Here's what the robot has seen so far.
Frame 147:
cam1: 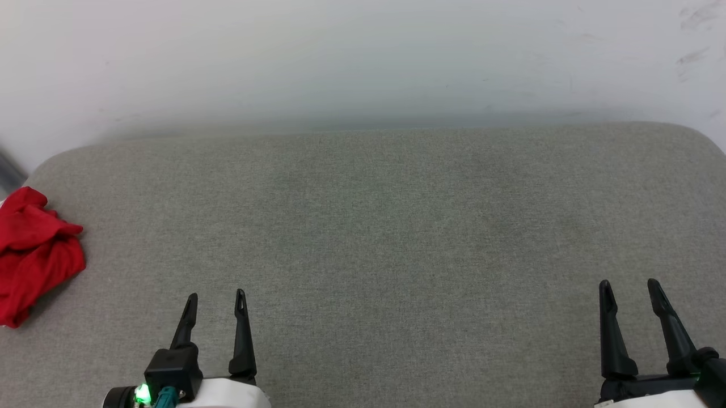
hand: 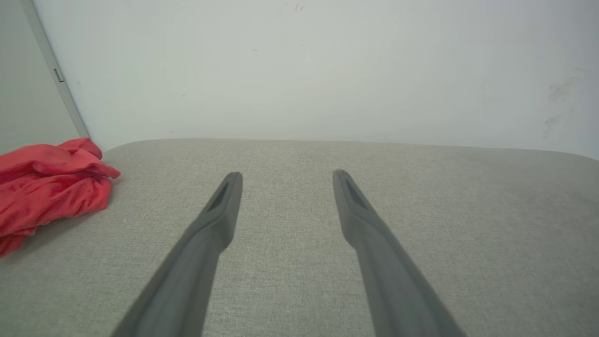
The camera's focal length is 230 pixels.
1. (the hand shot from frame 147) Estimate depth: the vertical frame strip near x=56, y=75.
Around 58.2 cm.
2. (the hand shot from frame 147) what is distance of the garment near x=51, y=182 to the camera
Roughly 24.9 cm from the viewpoint.
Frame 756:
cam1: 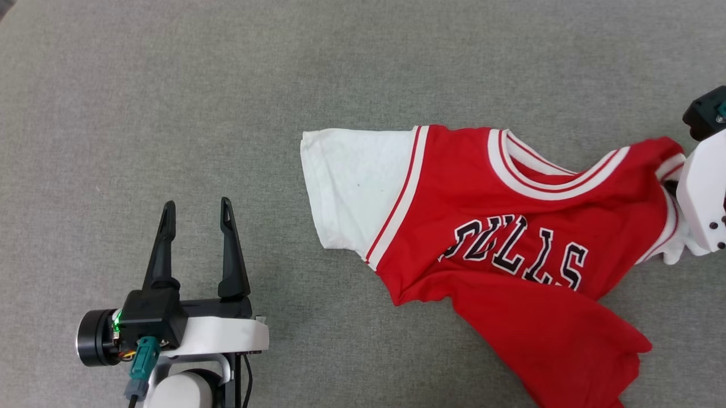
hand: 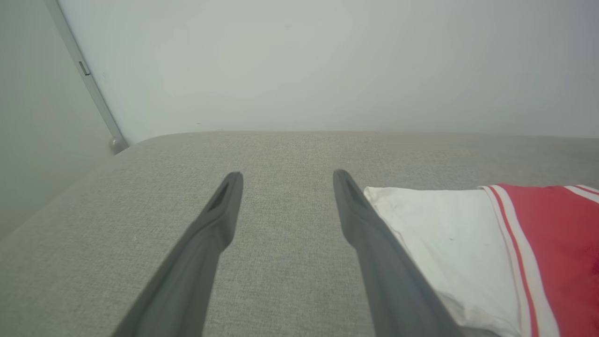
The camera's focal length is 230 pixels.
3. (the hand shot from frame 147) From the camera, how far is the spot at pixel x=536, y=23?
Around 51.7 cm.
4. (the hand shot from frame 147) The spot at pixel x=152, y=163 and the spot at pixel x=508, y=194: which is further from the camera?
That's the spot at pixel x=152, y=163.
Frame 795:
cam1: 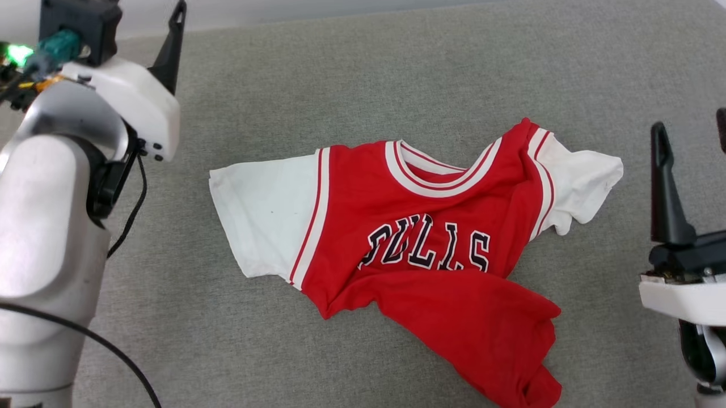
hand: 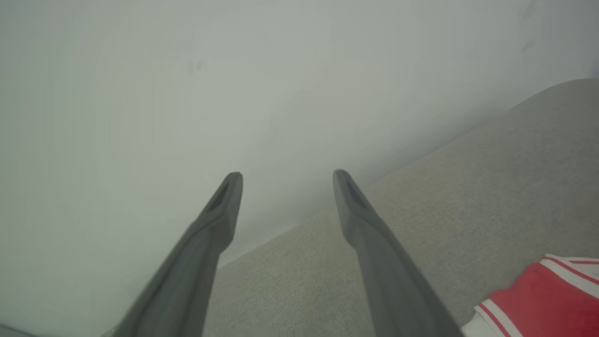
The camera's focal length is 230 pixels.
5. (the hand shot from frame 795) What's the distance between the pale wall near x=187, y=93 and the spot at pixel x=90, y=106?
It's about 13.6 cm.
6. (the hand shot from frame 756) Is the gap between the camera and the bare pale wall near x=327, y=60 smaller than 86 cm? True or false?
true
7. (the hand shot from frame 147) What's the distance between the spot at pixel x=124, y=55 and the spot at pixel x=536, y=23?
Close to 103.7 cm.
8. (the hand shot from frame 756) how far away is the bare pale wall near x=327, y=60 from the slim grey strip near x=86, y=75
Roughly 63.6 cm in a straight line.
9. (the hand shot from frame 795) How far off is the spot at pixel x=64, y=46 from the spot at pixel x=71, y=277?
My estimate is 45.4 cm.
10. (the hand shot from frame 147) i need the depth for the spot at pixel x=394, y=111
I'd say 63.5 cm.
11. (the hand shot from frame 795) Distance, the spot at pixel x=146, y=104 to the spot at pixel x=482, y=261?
About 48.3 cm, straight-line.
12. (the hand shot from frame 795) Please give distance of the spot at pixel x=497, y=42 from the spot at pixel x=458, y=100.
My estimate is 14.8 cm.
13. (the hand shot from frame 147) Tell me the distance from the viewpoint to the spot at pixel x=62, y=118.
Close to 61.4 cm.
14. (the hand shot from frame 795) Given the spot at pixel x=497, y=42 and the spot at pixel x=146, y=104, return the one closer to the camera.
The spot at pixel x=146, y=104 is closest.
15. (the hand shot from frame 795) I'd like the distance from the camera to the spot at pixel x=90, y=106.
Roughly 32.2 cm.
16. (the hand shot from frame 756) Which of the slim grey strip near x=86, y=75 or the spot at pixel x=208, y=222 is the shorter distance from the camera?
The spot at pixel x=208, y=222 sits closer.
